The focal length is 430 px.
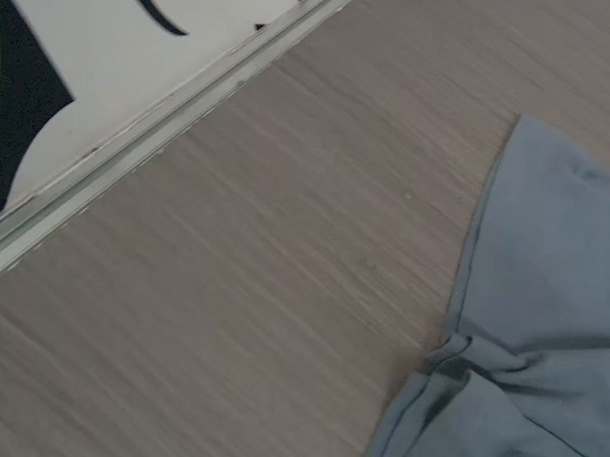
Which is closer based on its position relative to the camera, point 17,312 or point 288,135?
point 17,312

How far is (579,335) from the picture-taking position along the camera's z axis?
0.25 meters

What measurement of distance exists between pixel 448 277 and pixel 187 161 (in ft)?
0.62

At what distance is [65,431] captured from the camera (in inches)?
9.38

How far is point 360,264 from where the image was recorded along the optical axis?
27.8 cm

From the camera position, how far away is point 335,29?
37.3 cm

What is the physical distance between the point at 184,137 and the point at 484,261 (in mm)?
221

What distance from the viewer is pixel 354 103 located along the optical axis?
1.110 ft

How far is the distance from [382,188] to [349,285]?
75 millimetres

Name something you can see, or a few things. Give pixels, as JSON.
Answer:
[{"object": "aluminium rail", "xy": [101, 172]}]

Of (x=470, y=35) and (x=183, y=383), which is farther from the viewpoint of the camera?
(x=470, y=35)

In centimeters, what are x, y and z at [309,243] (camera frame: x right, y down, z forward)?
(0.6, 1.0, 28.5)

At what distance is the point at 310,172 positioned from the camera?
0.31 m

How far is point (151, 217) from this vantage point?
0.964 ft

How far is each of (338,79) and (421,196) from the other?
0.11m

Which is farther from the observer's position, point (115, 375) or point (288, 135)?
point (288, 135)

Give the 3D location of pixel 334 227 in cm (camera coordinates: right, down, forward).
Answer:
(2.3, 0.0, 29.0)

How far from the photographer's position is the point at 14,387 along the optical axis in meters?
0.25
